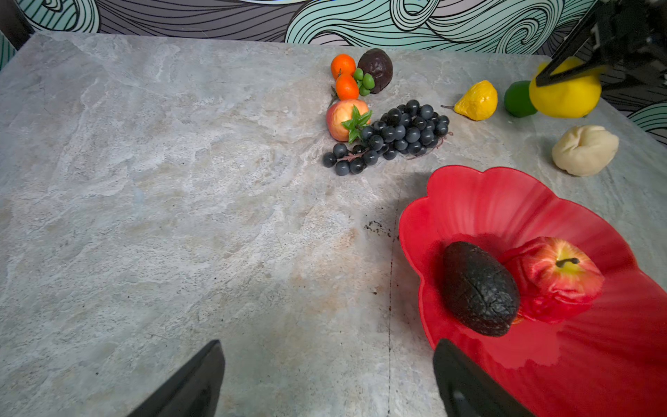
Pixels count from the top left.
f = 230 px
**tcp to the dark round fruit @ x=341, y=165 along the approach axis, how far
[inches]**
9.1in

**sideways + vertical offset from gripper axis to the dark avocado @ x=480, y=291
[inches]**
Right by 5.0in, down by 2.0in

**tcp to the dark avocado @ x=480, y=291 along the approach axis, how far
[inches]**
3.2in

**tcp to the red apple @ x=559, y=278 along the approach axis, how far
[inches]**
3.3in

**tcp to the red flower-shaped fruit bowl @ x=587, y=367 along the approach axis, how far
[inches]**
2.6in

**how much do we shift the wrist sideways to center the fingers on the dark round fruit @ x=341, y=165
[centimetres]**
Right by 2.0cm

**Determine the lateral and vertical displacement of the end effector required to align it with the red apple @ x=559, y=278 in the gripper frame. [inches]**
Right by 7.5in, down by 1.6in

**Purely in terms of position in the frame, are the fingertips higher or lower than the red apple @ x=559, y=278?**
Lower

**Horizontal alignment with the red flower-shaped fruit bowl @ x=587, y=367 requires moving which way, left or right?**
Right

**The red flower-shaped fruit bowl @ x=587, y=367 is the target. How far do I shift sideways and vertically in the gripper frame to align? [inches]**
Right by 9.2in, down by 4.7in

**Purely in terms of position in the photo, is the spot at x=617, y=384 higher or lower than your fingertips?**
Lower

